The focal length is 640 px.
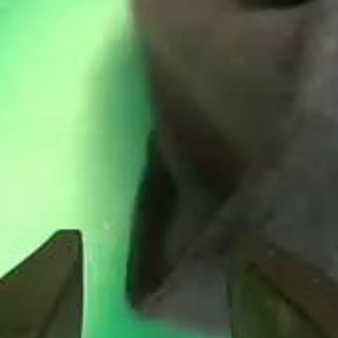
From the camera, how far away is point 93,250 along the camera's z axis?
0.625 ft

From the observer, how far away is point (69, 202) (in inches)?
7.59

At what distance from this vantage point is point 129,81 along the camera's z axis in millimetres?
207

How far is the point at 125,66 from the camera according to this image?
0.682 ft

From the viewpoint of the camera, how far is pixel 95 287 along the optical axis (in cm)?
18.8

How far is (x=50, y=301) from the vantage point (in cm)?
7.6

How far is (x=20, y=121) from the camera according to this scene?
19.6 centimetres

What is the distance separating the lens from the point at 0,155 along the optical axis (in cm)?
19.2
